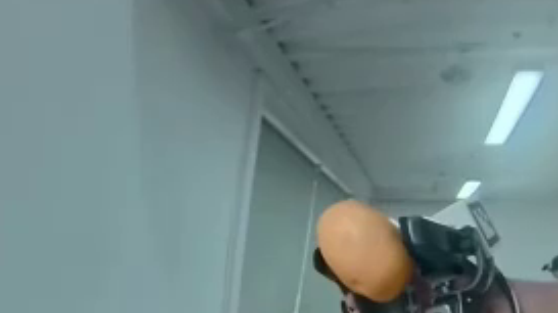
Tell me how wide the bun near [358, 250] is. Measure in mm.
85 mm
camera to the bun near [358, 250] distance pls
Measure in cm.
22.1 cm
